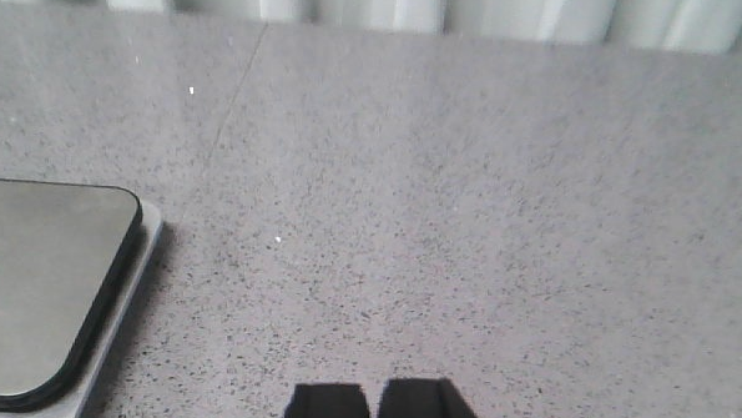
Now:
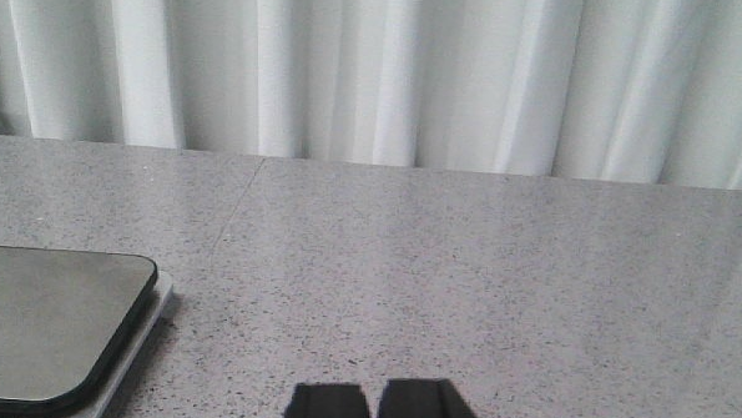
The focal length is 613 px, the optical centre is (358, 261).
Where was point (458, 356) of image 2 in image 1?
[484, 305]
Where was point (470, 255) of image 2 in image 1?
[504, 163]
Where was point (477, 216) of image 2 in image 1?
[513, 106]
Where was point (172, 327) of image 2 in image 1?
[165, 269]
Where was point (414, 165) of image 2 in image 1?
[443, 29]
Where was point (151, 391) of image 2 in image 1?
[144, 355]
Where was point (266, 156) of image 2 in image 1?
[268, 20]
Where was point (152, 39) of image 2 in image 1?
out of view
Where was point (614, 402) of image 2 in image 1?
[658, 366]
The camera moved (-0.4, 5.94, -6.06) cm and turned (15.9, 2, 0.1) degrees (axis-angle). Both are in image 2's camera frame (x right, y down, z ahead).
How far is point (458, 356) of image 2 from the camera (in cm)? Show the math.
In image 1: (484, 305)
Lens distortion: small
With the camera's turn undone = (484, 305) rotated by (-15.9, -2, -0.1) degrees = (469, 483)
Parallax in y = 483 − 356 = 127 px
Pixels from centre = 483 − 261 = 222 px
Depth = (focal length × move down − pixels from centre × move ahead) / parallax = (613 × 5.94 − 222 × (-6.06)) / 127 = (3641.22 − (-1345.32)) / 127 = 4986.54 / 127 = 39.3 cm
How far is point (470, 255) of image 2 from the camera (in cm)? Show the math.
In image 1: (504, 163)
Lens distortion: small
With the camera's turn undone = (504, 163) rotated by (-15.9, -2, -0.1) degrees = (481, 334)
Parallax in y = 334 − 255 = 79 px
Pixels from centre = 334 − 261 = 73 px
Depth = (focal length × move down − pixels from centre × move ahead) / parallax = (613 × 5.94 − 73 × (-6.06)) / 79 = (3641.22 − (-442.38)) / 79 = 4083.6 / 79 = 51.7 cm
